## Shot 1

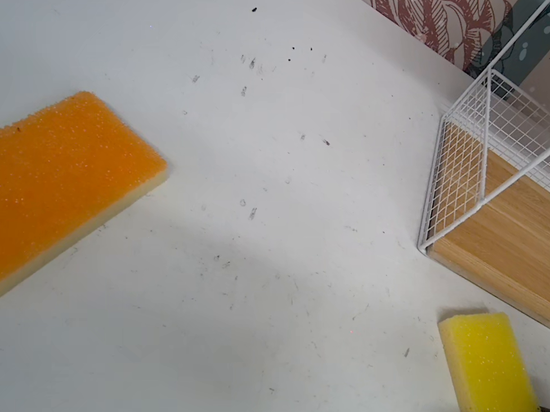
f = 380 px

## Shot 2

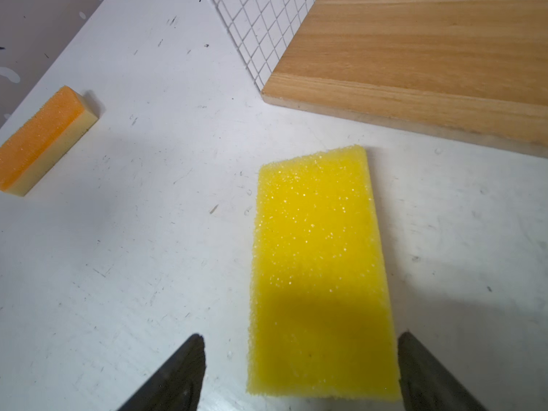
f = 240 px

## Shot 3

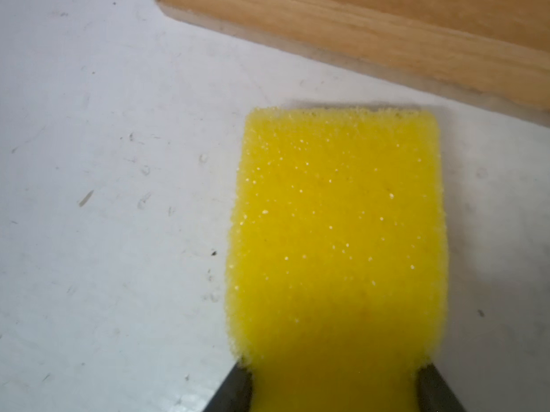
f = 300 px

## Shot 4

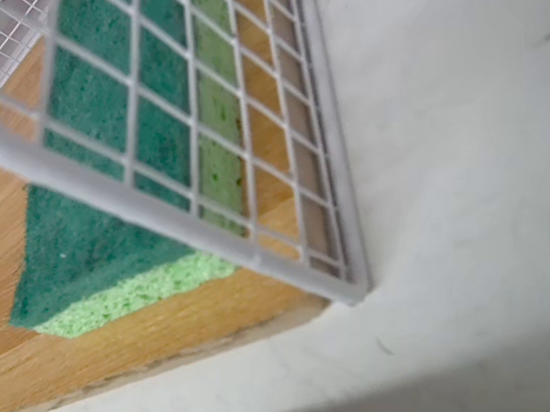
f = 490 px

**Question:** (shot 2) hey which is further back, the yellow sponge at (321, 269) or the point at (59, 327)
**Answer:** The point at (59, 327) sits farther back.

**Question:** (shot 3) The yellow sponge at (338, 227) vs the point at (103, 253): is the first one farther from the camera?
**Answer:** no

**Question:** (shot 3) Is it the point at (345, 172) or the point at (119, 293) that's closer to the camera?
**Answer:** The point at (345, 172) is nearer the lens.

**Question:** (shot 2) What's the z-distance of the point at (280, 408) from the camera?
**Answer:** It's roughly 4.8 inches from the lens.

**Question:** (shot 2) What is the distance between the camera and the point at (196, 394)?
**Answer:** It's about 3.6 inches away.

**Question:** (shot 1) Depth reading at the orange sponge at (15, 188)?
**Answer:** 9.5 inches, roughly.

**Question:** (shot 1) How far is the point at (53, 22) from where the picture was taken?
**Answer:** Maybe 13.2 inches.

